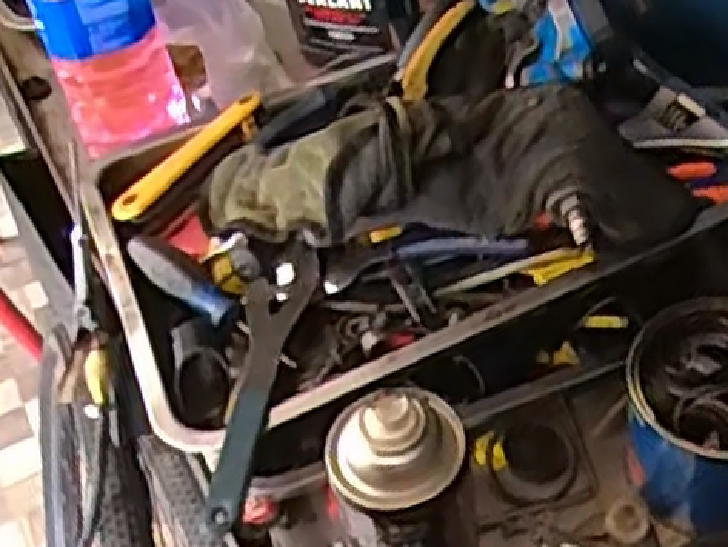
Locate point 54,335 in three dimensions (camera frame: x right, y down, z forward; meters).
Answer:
(-0.336, 0.065, 1.270)

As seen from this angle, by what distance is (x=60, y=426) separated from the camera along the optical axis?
1389 millimetres

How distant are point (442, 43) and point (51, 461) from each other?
0.89m

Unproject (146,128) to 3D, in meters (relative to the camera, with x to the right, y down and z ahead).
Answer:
(-0.162, -0.110, 0.859)

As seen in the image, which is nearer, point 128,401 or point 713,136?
point 713,136

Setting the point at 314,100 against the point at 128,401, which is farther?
the point at 128,401

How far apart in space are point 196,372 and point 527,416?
0.20 m

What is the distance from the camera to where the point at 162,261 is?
0.70m

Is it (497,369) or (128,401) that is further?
(128,401)

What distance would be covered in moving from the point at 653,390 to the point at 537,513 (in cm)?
10.2

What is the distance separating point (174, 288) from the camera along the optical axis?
27.09 inches

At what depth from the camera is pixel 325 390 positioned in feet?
1.95

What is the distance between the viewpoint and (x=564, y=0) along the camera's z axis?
0.69 metres

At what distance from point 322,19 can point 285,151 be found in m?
0.27

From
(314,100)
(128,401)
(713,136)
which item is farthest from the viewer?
(128,401)

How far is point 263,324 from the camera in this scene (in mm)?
665

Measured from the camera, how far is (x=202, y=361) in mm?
662

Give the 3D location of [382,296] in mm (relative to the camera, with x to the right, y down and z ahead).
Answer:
(12, 13, 689)

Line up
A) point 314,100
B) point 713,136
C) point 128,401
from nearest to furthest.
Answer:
1. point 713,136
2. point 314,100
3. point 128,401

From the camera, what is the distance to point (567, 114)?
631 mm

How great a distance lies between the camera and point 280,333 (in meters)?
0.65

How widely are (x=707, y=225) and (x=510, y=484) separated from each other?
191 millimetres

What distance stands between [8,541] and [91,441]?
0.77 metres
